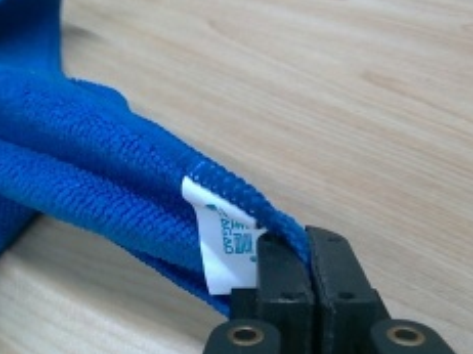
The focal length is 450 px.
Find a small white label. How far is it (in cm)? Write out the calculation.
Position in the image: (228, 230)
Opposite edges: (198, 238), (254, 223)
Size in pixels = √((254 - 198)² + (238 - 223)²) = 58 px
Actual size ≈ 1.3 cm
Depth = focal length · actual size / size in pixels = 450 · 1.3 / 58 = 10.1 cm
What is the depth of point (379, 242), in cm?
16.2
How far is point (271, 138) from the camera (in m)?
0.193
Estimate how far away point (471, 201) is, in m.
0.168
